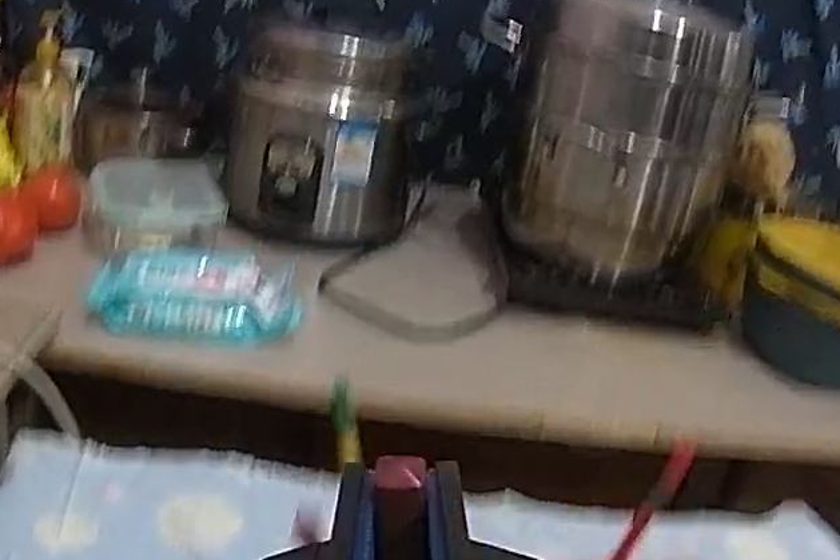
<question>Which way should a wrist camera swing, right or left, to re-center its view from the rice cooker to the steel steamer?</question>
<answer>right</answer>
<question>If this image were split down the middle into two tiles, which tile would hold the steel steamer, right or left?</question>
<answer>right</answer>
